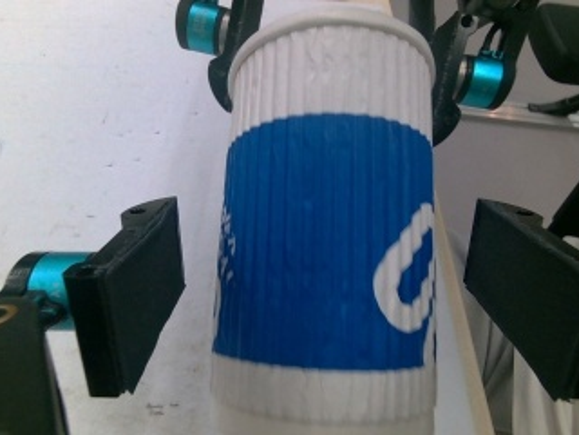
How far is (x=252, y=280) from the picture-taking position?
0.10 m

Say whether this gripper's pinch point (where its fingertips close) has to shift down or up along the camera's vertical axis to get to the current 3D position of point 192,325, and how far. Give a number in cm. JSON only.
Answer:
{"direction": "down", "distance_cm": 5.4}

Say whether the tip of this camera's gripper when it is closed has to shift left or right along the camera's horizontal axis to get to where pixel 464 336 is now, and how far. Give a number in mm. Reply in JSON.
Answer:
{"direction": "right", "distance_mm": 89}

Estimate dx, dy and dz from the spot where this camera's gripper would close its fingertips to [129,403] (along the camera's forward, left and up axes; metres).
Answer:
(0.083, 0.091, -0.087)

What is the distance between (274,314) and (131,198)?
7.81 inches

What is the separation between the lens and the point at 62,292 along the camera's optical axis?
7.6cm

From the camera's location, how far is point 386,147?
99mm

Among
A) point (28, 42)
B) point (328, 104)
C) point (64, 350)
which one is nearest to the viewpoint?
point (328, 104)

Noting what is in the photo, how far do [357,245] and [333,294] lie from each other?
0.01m

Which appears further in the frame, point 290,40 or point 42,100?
point 42,100

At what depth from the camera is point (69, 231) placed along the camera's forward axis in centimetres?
24.5

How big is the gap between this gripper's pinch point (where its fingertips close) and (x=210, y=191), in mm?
168

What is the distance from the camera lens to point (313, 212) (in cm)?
9.5

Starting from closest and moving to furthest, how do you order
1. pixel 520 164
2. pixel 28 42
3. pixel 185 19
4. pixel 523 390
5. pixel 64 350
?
pixel 185 19, pixel 64 350, pixel 523 390, pixel 28 42, pixel 520 164

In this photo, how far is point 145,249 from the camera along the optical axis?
0.279ft

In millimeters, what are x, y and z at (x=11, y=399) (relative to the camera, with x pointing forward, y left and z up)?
(49, 35, -23)

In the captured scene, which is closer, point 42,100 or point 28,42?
point 42,100

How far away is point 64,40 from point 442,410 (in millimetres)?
405

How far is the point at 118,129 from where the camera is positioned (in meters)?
0.29

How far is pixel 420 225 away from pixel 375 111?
0.103ft

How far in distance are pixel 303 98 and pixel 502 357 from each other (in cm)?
27.7

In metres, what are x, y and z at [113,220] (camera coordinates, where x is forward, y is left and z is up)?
(0.251, 0.113, -0.002)

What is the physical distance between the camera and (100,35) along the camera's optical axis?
1.153 ft

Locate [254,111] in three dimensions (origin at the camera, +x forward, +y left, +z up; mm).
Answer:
(108, 10, 29)

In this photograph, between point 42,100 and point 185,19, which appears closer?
point 185,19

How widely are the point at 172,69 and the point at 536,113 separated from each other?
1.19 meters

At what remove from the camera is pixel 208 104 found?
311mm
